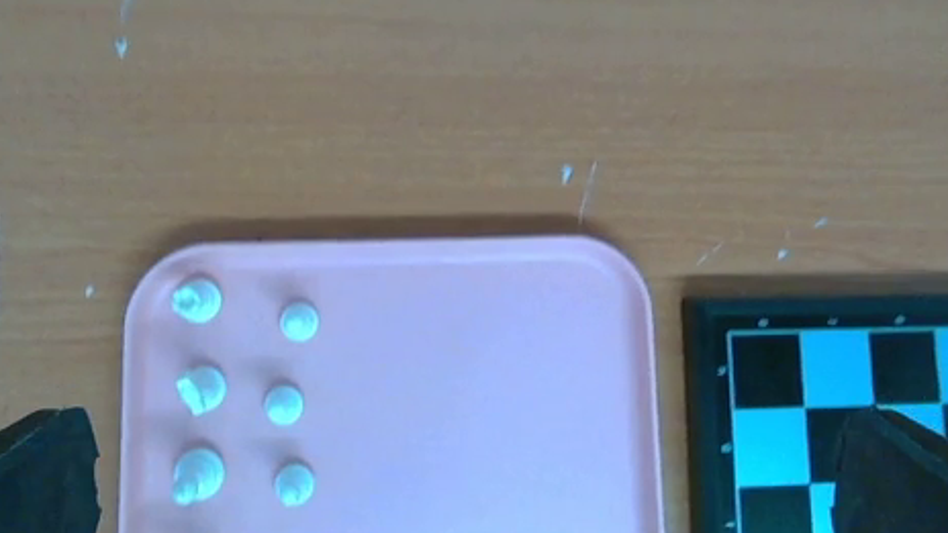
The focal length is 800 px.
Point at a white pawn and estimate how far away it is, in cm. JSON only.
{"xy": [197, 472], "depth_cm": 32.6}
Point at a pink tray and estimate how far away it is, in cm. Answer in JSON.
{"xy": [475, 433], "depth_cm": 34.1}
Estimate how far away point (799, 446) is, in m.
0.340
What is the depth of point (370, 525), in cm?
33.1
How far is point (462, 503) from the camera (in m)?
0.336
